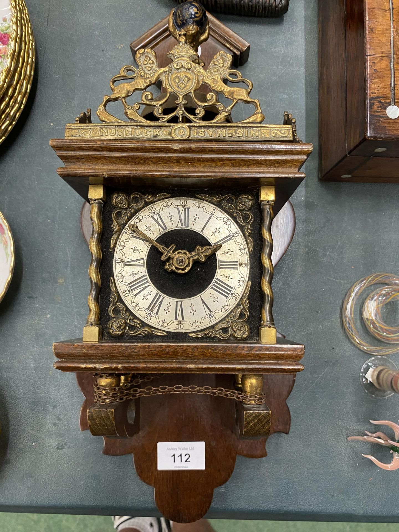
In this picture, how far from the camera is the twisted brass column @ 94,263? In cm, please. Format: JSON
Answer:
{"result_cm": 42.1}
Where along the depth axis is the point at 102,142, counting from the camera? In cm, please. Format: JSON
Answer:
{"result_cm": 41.1}
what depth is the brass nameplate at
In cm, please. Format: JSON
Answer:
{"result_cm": 42.0}
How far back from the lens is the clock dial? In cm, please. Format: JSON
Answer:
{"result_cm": 43.0}
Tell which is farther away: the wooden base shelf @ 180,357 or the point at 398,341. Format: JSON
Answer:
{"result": "point at 398,341"}
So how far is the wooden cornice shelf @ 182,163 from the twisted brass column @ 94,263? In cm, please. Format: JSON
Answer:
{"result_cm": 10.0}
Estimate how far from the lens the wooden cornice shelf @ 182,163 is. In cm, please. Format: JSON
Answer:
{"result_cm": 41.9}
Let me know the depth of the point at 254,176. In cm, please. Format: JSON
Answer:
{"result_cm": 41.8}
